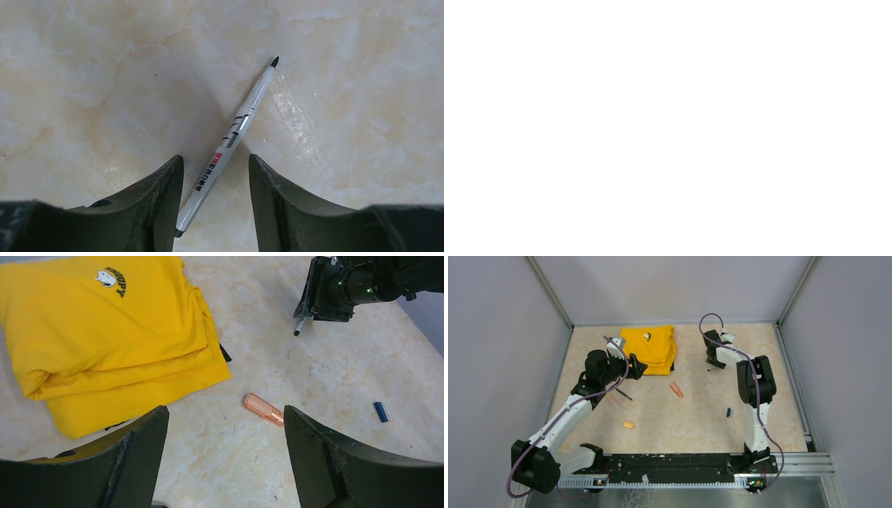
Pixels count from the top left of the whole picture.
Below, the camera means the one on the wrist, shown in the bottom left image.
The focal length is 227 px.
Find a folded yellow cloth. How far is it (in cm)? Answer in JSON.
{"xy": [105, 335], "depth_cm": 31.3}
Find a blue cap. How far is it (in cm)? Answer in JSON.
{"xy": [383, 412], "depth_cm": 45.0}
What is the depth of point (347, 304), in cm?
35.9
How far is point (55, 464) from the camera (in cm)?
5.2
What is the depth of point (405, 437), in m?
0.45
